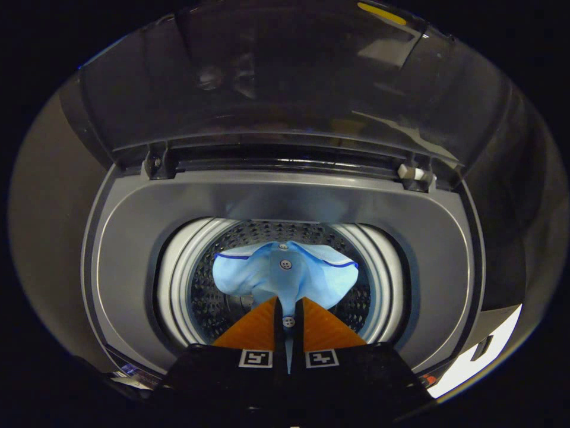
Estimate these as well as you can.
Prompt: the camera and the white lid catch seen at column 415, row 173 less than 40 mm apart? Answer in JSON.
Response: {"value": false}

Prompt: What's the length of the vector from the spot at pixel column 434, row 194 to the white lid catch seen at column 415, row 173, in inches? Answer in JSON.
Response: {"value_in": 0.8}

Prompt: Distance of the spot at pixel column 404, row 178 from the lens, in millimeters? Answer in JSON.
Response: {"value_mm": 93}

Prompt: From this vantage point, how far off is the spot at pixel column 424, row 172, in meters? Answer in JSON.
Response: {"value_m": 0.089}

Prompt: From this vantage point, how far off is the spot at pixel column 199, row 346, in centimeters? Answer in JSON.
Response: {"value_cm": 6.5}

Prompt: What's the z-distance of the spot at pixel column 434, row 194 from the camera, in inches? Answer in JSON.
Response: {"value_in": 3.6}

